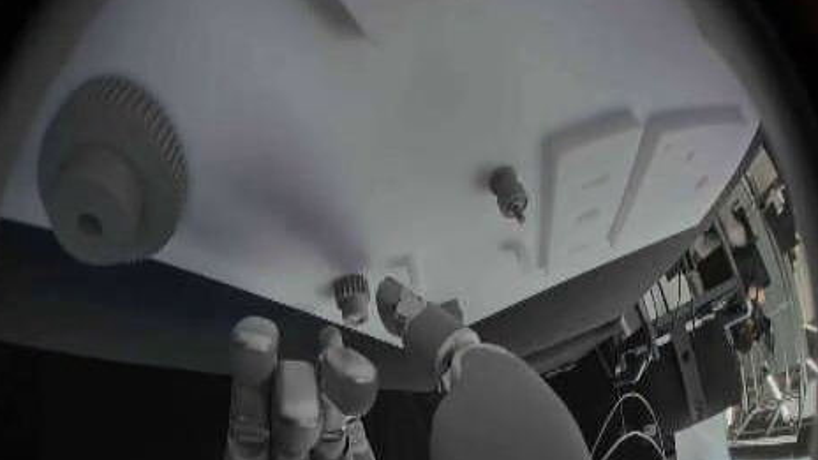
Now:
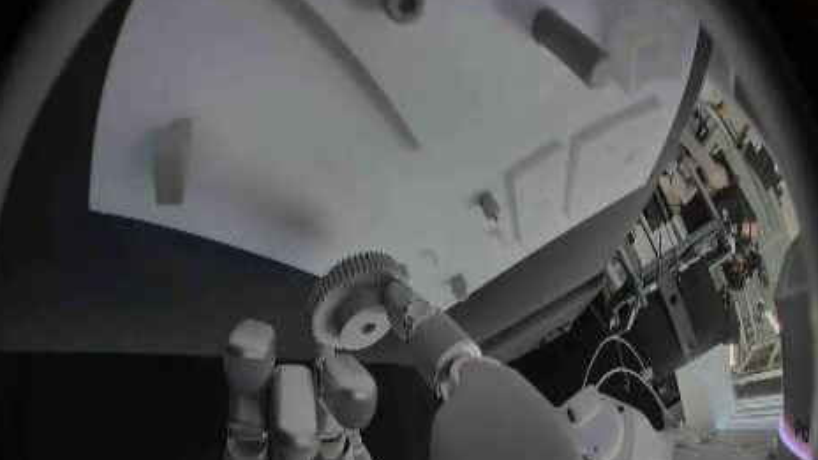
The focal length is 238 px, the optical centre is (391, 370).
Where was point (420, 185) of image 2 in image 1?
[373, 122]
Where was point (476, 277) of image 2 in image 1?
[475, 310]
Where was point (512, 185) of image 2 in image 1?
[552, 165]
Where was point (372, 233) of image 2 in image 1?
[292, 216]
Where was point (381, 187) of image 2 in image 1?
[287, 120]
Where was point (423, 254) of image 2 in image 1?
[396, 263]
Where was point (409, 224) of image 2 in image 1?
[362, 205]
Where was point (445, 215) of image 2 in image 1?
[430, 198]
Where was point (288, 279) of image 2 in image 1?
[184, 283]
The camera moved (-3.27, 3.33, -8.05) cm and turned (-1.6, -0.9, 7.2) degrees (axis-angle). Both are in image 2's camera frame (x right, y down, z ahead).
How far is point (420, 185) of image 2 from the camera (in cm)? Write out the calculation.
In image 1: (373, 122)
Lens distortion: too large to triangulate
Depth ≈ 14.1 cm
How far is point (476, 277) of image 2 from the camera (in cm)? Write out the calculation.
In image 1: (475, 310)
Lens distortion: too large to triangulate
Depth ≈ 30.0 cm
